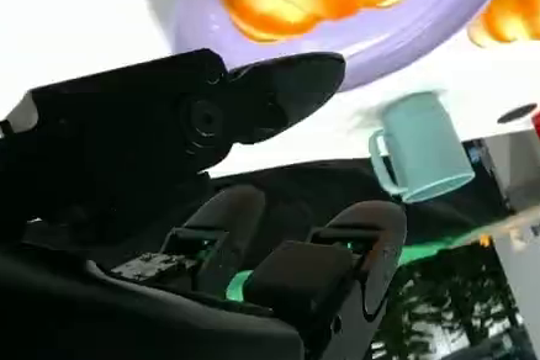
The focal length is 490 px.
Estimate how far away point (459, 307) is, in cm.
410.1
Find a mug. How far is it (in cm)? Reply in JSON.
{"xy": [432, 167], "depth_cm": 46.2}
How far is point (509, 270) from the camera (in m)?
2.512
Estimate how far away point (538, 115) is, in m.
0.703
